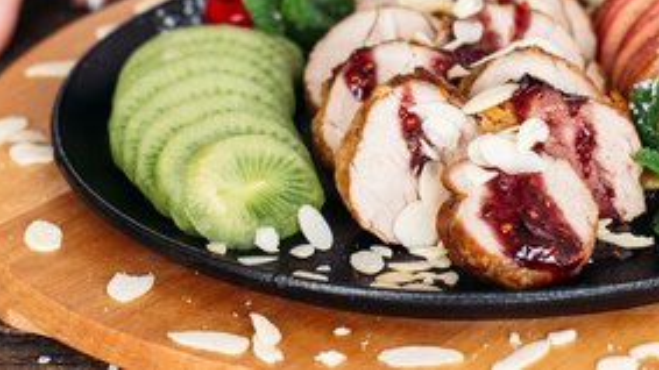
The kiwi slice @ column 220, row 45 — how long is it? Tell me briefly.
Probably 0.052 m.
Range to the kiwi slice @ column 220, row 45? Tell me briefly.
0.916 m.
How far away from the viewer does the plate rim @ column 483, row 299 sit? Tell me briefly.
Maybe 0.802 m.
